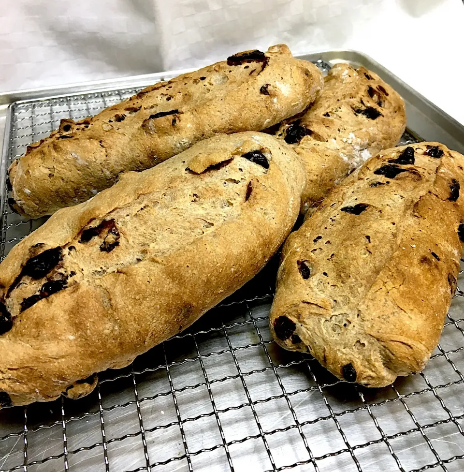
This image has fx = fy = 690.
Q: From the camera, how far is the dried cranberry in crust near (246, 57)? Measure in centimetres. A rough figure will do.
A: roughly 49 cm
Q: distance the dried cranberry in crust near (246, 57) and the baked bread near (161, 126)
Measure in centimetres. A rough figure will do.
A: roughly 9 cm
